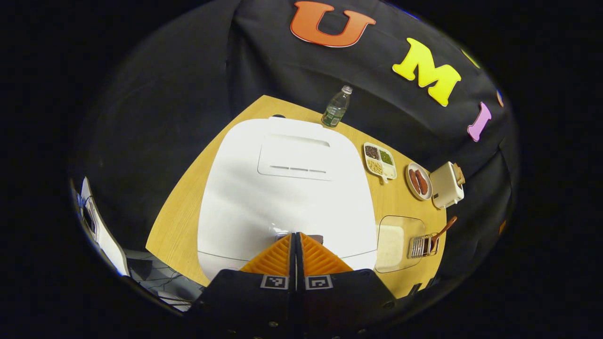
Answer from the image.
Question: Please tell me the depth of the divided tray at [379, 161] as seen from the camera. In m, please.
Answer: 0.487

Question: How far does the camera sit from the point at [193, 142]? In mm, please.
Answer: 628

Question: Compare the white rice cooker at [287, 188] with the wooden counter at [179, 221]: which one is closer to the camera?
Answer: white rice cooker

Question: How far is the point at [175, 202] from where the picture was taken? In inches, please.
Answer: 10.4

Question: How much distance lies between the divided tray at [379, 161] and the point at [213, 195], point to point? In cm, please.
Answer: 51.7

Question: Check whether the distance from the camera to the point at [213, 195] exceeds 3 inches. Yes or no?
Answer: Yes

